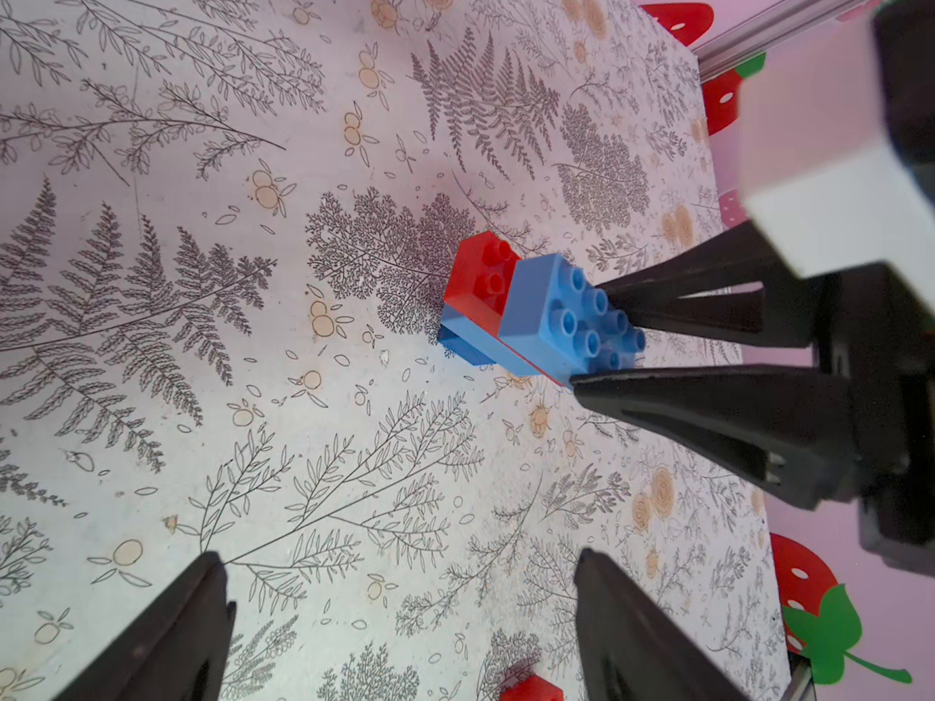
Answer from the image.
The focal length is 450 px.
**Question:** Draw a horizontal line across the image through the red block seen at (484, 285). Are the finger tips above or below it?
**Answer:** In the image, the finger tips are below the red block seen at (484, 285).

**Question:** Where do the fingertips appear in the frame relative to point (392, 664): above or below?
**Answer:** In the frame, the fingertips are above point (392, 664).

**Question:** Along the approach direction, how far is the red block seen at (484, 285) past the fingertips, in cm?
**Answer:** 11.9 centimetres from the fingertips.

